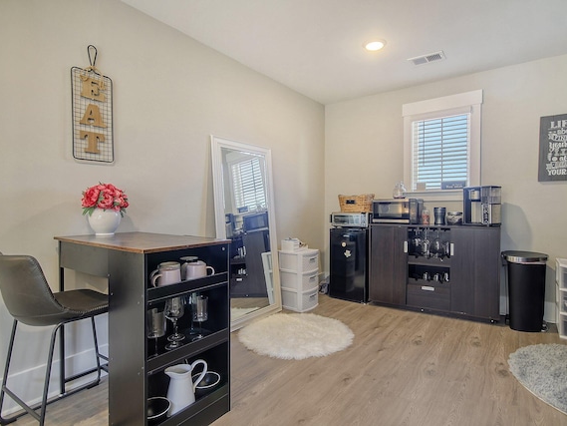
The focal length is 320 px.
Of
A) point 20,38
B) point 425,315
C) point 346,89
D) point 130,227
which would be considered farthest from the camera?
point 346,89

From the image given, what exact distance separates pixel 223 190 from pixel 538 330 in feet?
10.8

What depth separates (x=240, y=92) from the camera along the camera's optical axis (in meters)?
3.50

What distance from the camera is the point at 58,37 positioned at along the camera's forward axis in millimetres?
2172

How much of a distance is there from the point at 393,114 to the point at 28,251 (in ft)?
13.2

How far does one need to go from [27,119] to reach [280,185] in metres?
2.53

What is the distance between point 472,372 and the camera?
7.40 feet

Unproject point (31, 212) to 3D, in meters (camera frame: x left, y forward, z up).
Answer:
(1.55, 2.07, 0.01)

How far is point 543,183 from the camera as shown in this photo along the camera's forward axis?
3.26 m

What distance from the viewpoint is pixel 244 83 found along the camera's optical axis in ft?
11.6

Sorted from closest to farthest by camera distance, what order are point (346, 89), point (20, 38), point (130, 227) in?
point (20, 38) → point (130, 227) → point (346, 89)

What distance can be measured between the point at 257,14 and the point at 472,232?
2.89 metres

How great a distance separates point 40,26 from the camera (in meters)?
2.09

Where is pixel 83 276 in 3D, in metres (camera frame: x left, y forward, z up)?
(1.39, 2.32, -0.44)

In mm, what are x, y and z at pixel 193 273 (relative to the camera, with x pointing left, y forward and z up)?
(475, 1747, -323)

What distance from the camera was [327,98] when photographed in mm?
4586

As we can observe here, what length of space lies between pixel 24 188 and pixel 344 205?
3266 mm

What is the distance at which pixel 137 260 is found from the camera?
1.51m

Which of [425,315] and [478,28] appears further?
[425,315]

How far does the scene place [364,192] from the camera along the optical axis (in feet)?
14.7

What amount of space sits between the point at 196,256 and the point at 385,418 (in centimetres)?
142

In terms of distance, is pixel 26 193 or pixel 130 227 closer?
pixel 26 193

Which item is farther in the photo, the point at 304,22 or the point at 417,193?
the point at 417,193
